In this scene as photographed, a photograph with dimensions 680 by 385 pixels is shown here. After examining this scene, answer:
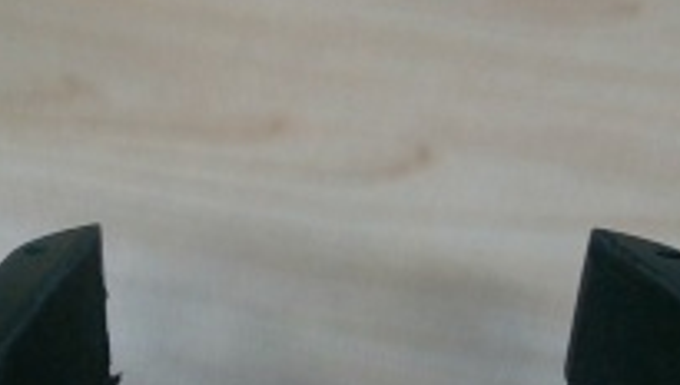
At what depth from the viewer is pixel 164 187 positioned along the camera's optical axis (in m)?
0.15

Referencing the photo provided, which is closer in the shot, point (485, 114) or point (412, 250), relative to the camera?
point (412, 250)

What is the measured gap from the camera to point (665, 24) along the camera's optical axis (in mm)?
193

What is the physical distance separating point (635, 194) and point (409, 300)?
2.23 inches

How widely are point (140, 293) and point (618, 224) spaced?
99 millimetres

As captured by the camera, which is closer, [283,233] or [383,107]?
[283,233]

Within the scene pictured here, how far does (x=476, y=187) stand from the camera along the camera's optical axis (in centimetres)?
15.8

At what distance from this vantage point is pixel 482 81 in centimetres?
17.7

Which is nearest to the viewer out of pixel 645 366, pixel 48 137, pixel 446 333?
pixel 645 366

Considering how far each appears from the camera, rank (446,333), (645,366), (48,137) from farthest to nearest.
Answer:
(48,137), (446,333), (645,366)

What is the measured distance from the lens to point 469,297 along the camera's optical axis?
0.466ft

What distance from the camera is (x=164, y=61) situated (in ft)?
0.57

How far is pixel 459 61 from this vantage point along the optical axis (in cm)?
18.1

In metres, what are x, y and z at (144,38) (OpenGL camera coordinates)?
(-0.049, 0.038, -0.179)

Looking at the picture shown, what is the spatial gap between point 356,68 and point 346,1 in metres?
0.02

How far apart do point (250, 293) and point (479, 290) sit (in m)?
0.04

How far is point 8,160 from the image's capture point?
0.15m

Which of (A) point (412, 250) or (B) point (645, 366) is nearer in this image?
(B) point (645, 366)

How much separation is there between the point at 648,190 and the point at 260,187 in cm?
8.3

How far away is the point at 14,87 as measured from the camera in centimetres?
16.6

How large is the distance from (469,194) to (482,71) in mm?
37

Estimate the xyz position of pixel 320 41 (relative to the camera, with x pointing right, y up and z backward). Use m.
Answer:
(-0.005, 0.037, -0.182)

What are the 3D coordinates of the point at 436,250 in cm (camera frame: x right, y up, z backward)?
(1.9, -1.2, -14.8)
